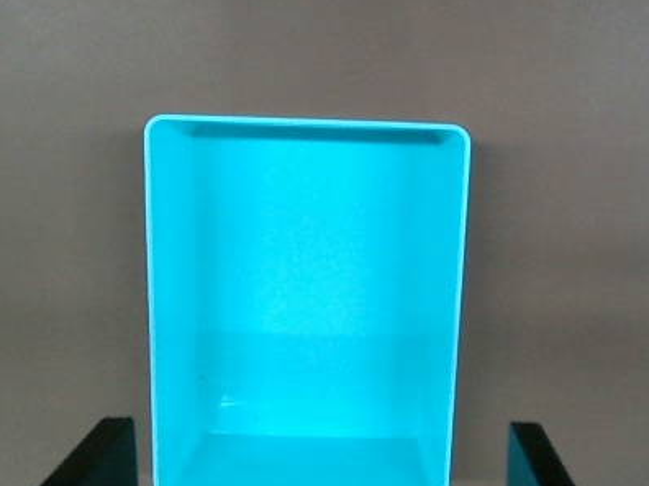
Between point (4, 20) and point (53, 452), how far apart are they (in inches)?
15.89

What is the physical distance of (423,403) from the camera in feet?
1.912

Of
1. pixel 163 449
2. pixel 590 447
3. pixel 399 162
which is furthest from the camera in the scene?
pixel 590 447

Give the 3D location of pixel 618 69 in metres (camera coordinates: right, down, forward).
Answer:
(0.257, -0.152, 0.528)

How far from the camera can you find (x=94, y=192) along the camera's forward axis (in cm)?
58.1

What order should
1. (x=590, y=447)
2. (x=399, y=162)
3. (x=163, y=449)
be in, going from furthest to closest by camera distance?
(x=590, y=447) → (x=399, y=162) → (x=163, y=449)

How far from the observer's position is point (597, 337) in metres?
0.582

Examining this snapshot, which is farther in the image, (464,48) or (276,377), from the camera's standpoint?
(276,377)

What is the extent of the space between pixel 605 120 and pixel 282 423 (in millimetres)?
408

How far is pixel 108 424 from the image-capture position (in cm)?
14.8

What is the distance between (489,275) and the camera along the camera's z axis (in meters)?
0.575

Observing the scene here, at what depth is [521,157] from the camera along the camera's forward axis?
55.0 cm

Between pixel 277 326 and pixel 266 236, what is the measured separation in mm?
86

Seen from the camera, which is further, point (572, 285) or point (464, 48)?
point (572, 285)

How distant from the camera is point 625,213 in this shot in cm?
55.5

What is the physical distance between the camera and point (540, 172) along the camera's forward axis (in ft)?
1.810

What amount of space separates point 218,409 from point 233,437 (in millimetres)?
29

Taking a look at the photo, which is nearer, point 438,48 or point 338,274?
point 438,48

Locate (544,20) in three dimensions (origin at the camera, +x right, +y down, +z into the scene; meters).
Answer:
(0.190, -0.192, 0.523)

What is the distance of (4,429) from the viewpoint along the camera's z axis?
638 millimetres

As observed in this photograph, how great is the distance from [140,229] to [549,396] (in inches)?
16.23

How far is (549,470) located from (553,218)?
47.1 cm

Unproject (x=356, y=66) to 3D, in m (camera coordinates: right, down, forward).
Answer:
(0.028, -0.154, 0.541)
